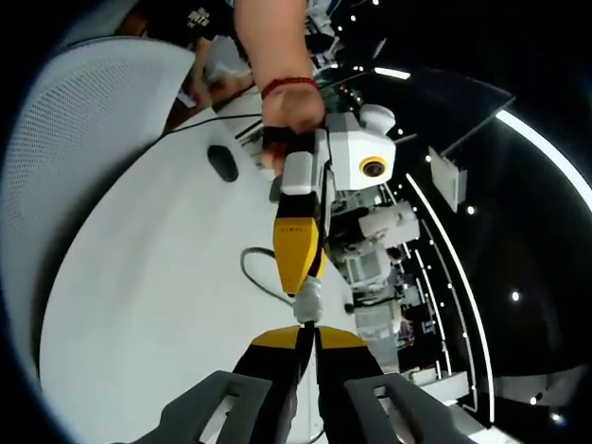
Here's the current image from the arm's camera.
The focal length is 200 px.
Depth reading at the point at [376, 274] in millimetres? Answer: 2588
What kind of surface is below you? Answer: A white tabletop
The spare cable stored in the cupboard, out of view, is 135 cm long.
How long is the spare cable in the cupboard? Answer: 135 cm
which one closer to camera, the point at [170, 147] or the gland near [308, 299]? Answer: gland near [308, 299]
Which is nearer to us in this shot, the point at [390, 339] or the point at [174, 200]? Answer: point at [174, 200]
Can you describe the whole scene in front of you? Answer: My dark gripper fingers, with yellow parts near their base, reach in from the bottom of a wide-angle view over a white table. A person's arm reaches down from the top, holding a white and yellow device with a small pale piece at my fingertips. A mesh-backed chair is on the left, and a dark room with bright strip lights and other equipment is on the right.
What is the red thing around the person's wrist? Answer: It is a red bracelet or cord.
